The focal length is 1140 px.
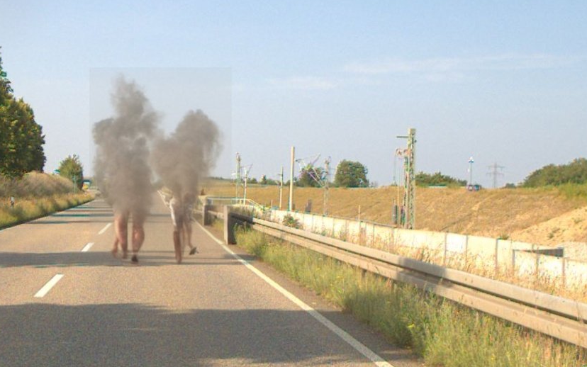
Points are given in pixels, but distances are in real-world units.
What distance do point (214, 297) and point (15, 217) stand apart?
3380 centimetres

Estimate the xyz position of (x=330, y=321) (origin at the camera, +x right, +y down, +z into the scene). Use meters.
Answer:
(0.43, 1.58, 13.84)

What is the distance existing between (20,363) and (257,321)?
14.3 feet

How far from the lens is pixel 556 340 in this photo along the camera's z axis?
30.6ft

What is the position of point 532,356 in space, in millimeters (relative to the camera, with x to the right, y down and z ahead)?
(1745, 1216, 8677)

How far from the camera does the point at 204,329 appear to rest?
12631mm

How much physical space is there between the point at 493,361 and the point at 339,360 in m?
1.89

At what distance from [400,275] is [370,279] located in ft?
3.97

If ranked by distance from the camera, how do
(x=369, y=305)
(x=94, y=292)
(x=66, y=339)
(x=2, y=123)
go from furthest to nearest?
(x=2, y=123) > (x=94, y=292) > (x=369, y=305) > (x=66, y=339)

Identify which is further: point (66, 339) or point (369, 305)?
point (369, 305)

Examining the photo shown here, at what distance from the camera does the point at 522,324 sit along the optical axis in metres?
9.96

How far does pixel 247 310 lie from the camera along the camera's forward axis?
581 inches

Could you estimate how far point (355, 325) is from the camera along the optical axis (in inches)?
531

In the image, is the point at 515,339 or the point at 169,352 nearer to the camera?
the point at 515,339

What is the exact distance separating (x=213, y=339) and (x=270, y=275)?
31.3ft

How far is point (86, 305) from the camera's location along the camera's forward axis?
14.9 m

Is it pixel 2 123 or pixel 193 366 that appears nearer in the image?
pixel 193 366

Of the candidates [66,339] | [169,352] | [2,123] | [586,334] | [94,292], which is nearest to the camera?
[586,334]

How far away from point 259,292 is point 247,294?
2.12 feet

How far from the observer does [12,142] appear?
7556 centimetres

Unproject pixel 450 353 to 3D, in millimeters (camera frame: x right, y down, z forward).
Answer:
(1345, 1405, 10093)

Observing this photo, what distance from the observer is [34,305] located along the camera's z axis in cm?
1465

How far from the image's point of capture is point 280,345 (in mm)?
11491
